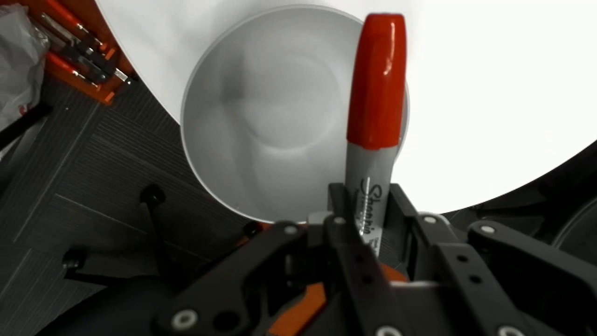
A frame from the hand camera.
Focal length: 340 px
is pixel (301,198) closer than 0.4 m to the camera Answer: yes
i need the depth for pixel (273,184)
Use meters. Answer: About 0.316 m from the camera.
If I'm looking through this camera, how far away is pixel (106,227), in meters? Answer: Around 1.282 m.
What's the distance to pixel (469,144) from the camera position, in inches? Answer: 14.8 in, roughly.
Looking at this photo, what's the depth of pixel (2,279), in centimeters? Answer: I'd say 131.9 cm.
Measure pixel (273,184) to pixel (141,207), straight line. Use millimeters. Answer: roughly 1040 mm
